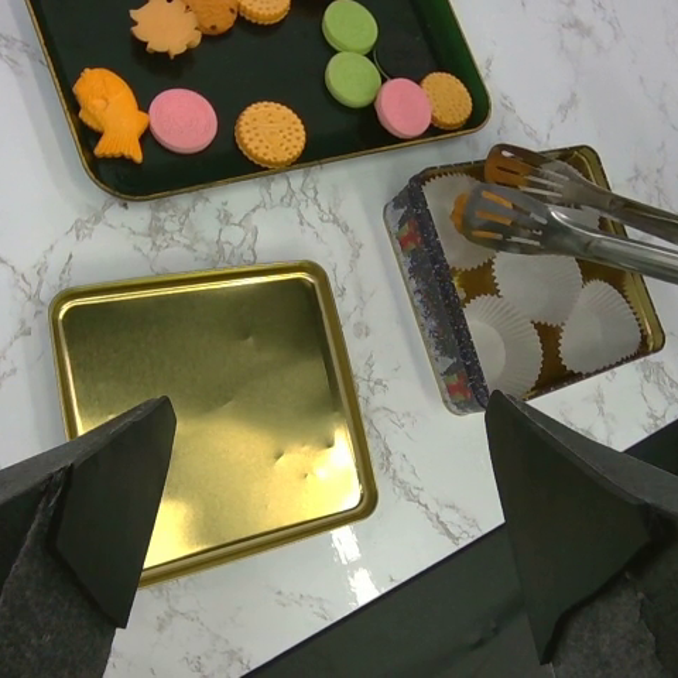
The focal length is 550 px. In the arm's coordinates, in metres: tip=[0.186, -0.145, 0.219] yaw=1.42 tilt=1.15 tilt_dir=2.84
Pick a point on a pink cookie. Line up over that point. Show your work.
Pink cookie: at (181, 113)
Spot straight below the gripper: (221, 449)
Error right in the picture ≈ -0.038 m
Error up in the picture ≈ 0.219 m
Picture right, in the arm's axes = (cos(yaw), sin(yaw)) = (cos(1.42), sin(1.42)) = (0.150, 0.989)
Picture up, in the arm's axes = (-sin(yaw), cos(yaw)) = (-0.989, 0.150)
Move = error right × picture right + error up × picture up = -0.038 × (0.150, 0.989) + 0.219 × (-0.989, 0.150) = (-0.222, -0.005) m
New position = tip + move = (0.186, -0.145) + (-0.222, -0.005) = (-0.036, -0.150) m
Length of the move = √((-0.222)² + (-0.005)²) = 0.222 m
Lined up to begin with (within 0.02 m)? 0.222 ≥ 0.02, so no
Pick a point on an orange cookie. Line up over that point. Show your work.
Orange cookie: at (270, 133)
Spot straight below the gripper: (221, 449)
Error right in the picture ≈ 0.022 m
Error up in the picture ≈ 0.214 m
Picture right, in the arm's axes = (cos(yaw), sin(yaw)) = (cos(1.42), sin(1.42)) = (0.150, 0.989)
Picture up, in the arm's axes = (-sin(yaw), cos(yaw)) = (-0.989, 0.150)
Move = error right × picture right + error up × picture up = 0.022 × (0.150, 0.989) + 0.214 × (-0.989, 0.150) = (-0.208, 0.054) m
New position = tip + move = (0.186, -0.145) + (-0.208, 0.054) = (-0.022, -0.091) m
Length of the move = √((-0.208)² + 0.054²) = 0.215 m
Lined up to begin with (within 0.02 m)? 0.215 ≥ 0.02, so no
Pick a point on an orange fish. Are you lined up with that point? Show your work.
Orange fish: at (109, 112)
Spot straight below the gripper: (221, 449)
Error right in the picture ≈ -0.082 m
Error up in the picture ≈ 0.205 m
Picture right, in the arm's axes = (cos(yaw), sin(yaw)) = (cos(1.42), sin(1.42)) = (0.150, 0.989)
Picture up, in the arm's axes = (-sin(yaw), cos(yaw)) = (-0.989, 0.150)
Move = error right × picture right + error up × picture up = -0.082 × (0.150, 0.989) + 0.205 × (-0.989, 0.150) = (-0.215, -0.050) m
New position = tip + move = (0.186, -0.145) + (-0.215, -0.050) = (-0.029, -0.195) m
Length of the move = √((-0.215)² + (-0.050)²) = 0.221 m
Lined up (within 0.02 m)? 0.221 ≥ 0.02, so no
